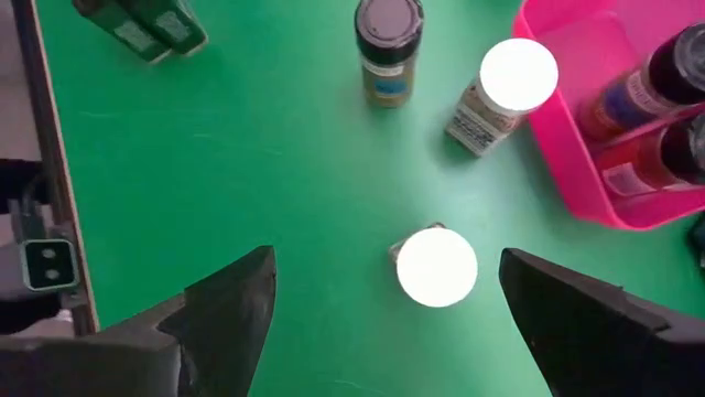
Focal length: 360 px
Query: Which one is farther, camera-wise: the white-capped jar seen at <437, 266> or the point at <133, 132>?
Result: point at <133, 132>
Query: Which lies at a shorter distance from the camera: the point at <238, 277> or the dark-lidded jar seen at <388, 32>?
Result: point at <238, 277>
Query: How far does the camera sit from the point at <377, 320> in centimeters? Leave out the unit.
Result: 31.1
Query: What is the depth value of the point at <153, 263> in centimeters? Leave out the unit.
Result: 33.2
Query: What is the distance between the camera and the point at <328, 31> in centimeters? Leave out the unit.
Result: 34.2
